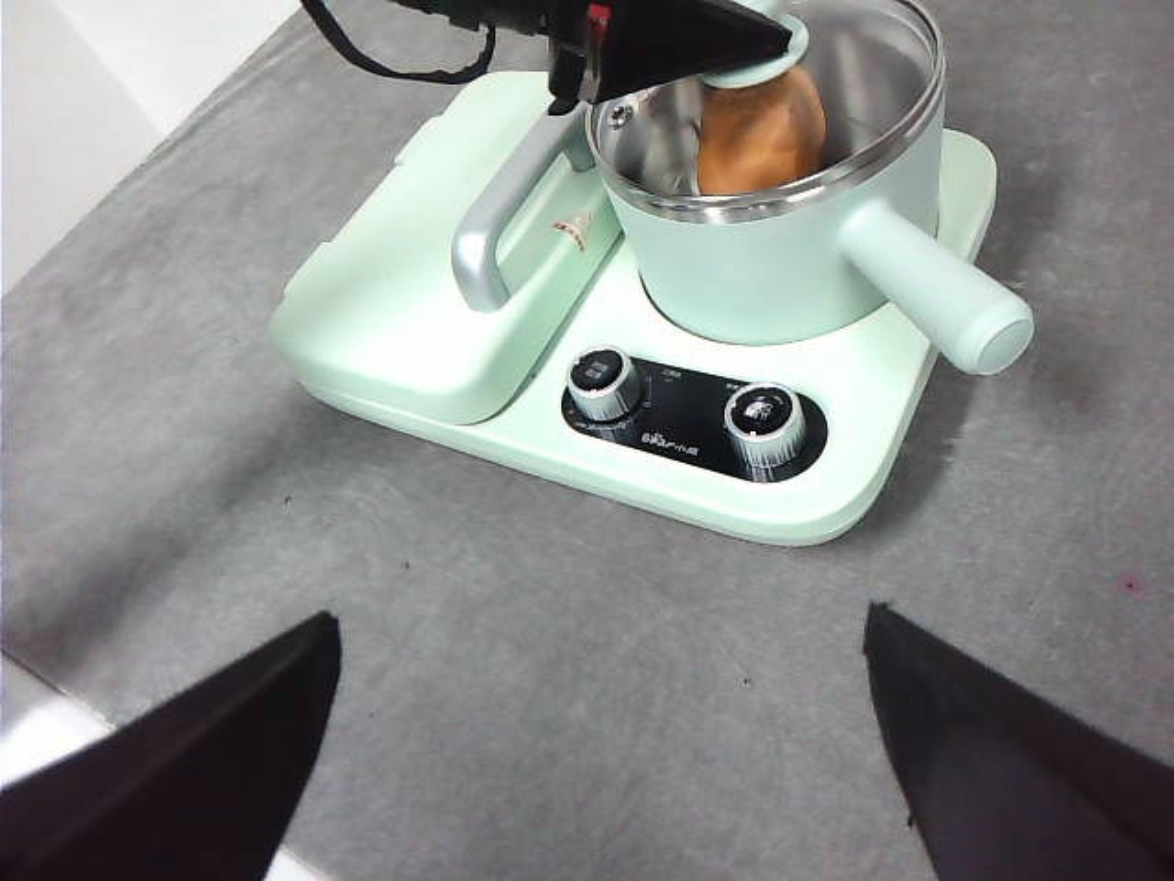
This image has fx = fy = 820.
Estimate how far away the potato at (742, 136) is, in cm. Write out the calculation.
Physical span ≈ 6.1 cm
Edge pixels: (698, 149), (824, 115)
Span in the image = √((824 - 698)² + (149 - 115)²) = 131 px
Depth = focal length × physical span / span in the image = 820 × 6.1 / 131 = 38.2 cm
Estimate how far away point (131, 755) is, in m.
0.083
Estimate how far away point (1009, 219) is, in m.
0.467
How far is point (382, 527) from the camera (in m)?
0.474
